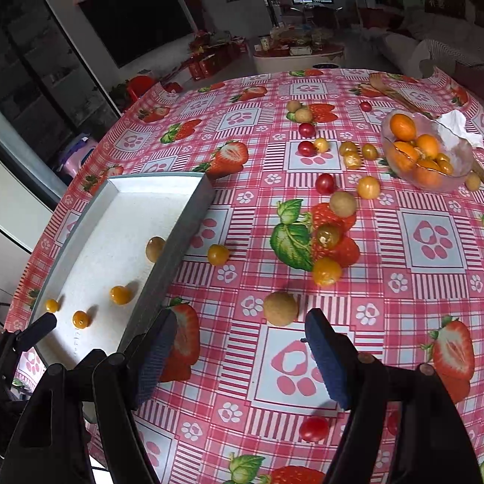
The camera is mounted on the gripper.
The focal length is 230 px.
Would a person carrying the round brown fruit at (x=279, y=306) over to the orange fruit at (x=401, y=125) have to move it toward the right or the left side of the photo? right
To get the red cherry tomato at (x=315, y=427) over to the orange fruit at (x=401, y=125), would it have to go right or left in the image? right
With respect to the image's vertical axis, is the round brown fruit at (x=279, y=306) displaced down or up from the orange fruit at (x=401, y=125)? down
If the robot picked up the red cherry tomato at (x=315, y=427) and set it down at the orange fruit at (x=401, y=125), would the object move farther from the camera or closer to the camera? farther
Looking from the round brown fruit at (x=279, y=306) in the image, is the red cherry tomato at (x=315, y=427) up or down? down
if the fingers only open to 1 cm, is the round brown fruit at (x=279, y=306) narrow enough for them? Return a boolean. false
